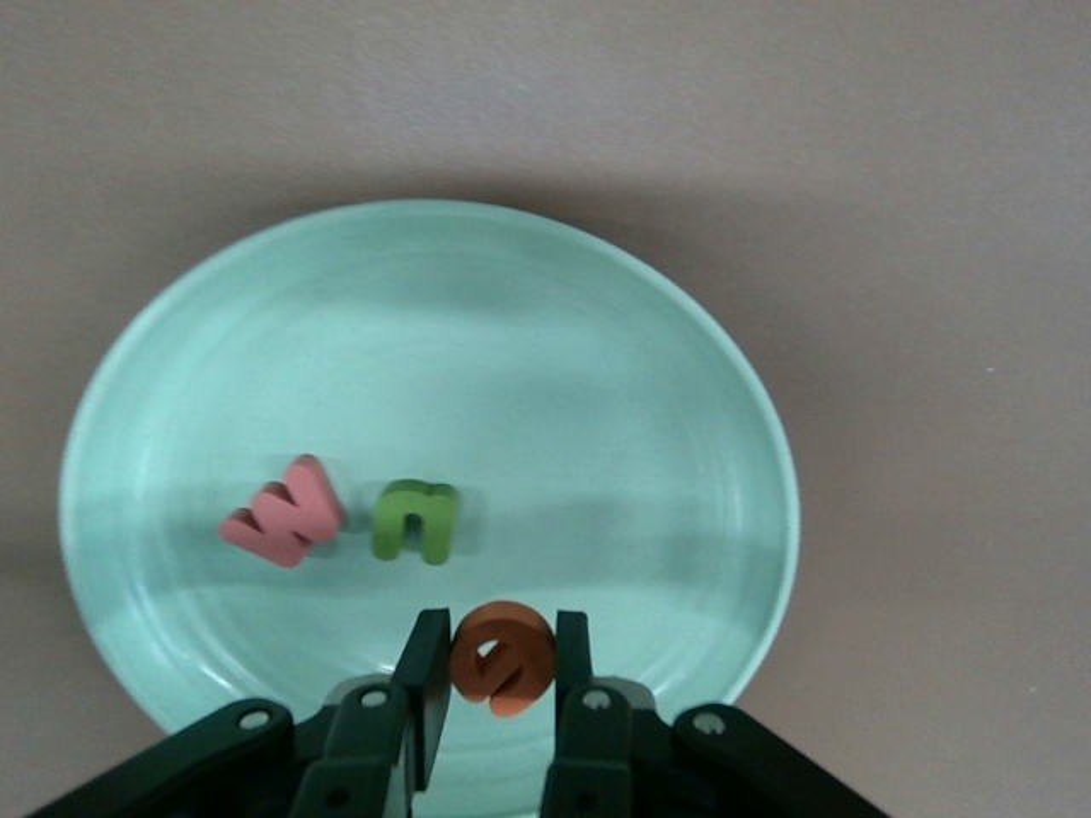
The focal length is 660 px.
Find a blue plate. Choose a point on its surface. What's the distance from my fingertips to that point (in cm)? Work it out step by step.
Where the fingertips would meet: at (506, 651), depth: about 16.4 cm
Blue plate: at (486, 350), depth: about 18.2 cm
Forward = object depth - fingertip depth = 18.2 - 16.4 = 1.8 cm
Right of the fingertips: about -0.7 cm
Down from the fingertips: about -7.7 cm
Straight-line distance = sqrt(forward^2 + right^2 + down^2) = sqrt(1.8^2 + (-0.7)^2 + (-7.7)^2) = 7.9 cm
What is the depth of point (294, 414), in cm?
18.5
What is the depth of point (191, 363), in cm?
16.8
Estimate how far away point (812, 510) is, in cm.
21.1
